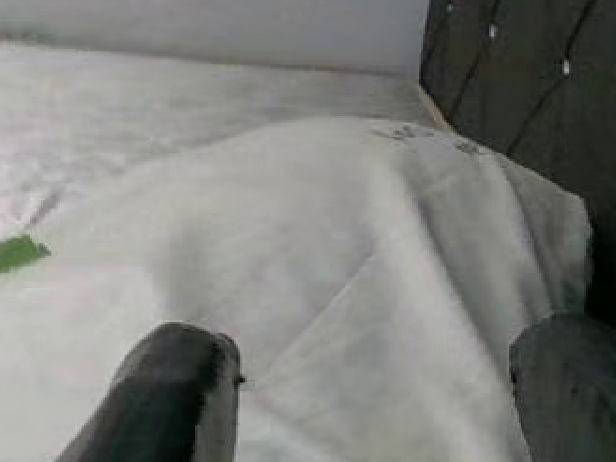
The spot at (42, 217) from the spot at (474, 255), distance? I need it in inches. about 19.2 inches
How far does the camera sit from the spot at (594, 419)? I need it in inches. about 3.0 inches
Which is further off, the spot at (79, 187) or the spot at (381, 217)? the spot at (79, 187)
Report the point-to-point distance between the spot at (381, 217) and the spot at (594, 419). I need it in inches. about 13.1 inches
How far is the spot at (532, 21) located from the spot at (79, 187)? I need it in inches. about 20.6 inches
